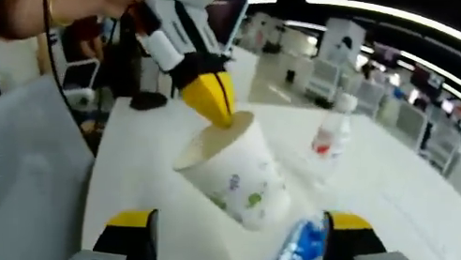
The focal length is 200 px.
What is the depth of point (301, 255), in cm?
20.4
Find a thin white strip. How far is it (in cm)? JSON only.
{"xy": [324, 1], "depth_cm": 383.3}
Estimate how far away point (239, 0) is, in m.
0.546
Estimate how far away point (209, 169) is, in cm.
12.0
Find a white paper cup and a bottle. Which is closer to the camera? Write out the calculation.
White paper cup: at (229, 163), depth ≈ 12.1 cm
Bottle: at (333, 135), depth ≈ 30.7 cm
Depths: 12.1 < 30.7
Closer: white paper cup
